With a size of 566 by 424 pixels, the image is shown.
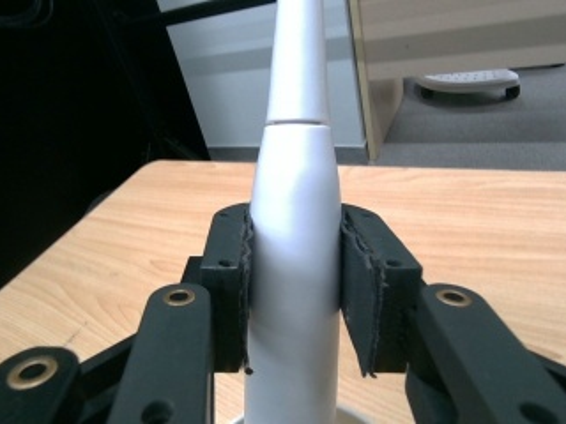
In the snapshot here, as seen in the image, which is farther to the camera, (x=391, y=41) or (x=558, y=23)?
(x=391, y=41)

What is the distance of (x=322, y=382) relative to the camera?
3.80 inches

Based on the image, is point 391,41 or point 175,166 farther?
point 391,41

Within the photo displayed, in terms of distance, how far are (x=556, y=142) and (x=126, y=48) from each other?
56.43 inches

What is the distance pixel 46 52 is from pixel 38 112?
182 millimetres

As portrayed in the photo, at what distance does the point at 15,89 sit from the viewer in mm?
1027

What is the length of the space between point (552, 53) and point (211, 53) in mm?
1053

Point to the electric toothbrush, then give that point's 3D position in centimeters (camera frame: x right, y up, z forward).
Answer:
[292, 212], at (0.2, 0.0, 9.1)

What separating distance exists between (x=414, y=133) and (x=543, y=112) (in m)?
0.450

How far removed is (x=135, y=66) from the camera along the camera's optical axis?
1230 millimetres

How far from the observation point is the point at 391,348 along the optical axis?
0.079 meters

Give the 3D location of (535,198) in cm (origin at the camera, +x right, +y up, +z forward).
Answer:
(20.5, 1.1, 32.5)

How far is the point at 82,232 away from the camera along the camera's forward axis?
1.460ft

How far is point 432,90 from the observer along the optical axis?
1.823 meters

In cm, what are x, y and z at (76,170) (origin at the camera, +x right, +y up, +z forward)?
(-68.0, 13.7, 122.2)

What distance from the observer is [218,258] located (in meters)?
0.077

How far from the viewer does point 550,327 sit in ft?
0.779

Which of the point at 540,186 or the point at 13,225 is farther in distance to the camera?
the point at 13,225
